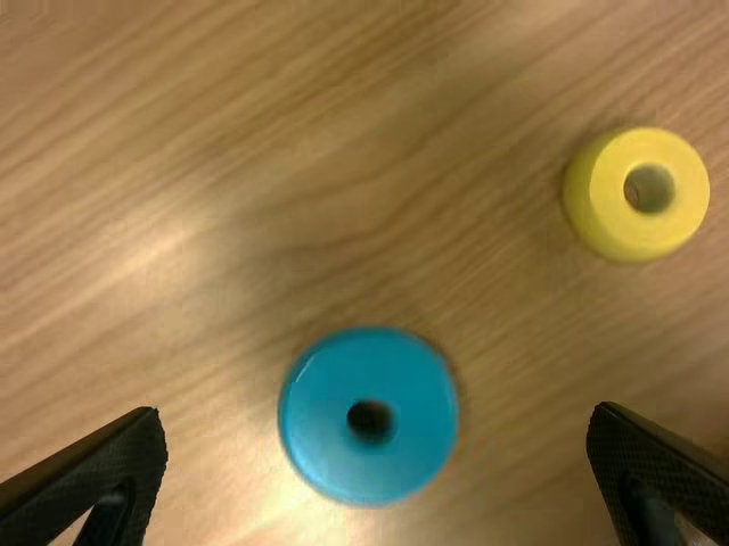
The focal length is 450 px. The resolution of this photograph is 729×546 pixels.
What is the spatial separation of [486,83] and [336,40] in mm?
60

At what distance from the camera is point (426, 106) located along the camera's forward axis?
0.561ft

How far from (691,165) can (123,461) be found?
0.184 metres

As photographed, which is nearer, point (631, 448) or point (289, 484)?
point (631, 448)

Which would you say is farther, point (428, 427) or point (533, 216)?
point (533, 216)

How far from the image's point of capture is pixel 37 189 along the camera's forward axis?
166 millimetres

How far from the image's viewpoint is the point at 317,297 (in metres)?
0.168

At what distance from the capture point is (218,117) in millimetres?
169

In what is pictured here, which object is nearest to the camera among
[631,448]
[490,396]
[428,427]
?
[631,448]

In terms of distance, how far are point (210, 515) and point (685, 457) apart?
15.9 cm

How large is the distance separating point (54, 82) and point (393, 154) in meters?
0.131

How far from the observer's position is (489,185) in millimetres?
171

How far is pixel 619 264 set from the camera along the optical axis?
172 mm

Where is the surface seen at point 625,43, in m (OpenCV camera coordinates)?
(0.102, -0.090, 0.174)

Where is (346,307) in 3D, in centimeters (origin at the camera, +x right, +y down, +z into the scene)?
(-0.8, 1.4, 16.8)

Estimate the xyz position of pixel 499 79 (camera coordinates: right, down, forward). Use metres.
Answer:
(0.051, -0.075, 0.172)

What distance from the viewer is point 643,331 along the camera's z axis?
0.562 ft

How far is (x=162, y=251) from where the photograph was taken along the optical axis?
167mm

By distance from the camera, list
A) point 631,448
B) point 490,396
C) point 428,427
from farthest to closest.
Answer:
1. point 490,396
2. point 428,427
3. point 631,448

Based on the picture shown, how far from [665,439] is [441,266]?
10.7 cm

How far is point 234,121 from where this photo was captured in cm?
16.9

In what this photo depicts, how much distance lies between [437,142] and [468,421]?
0.107 meters
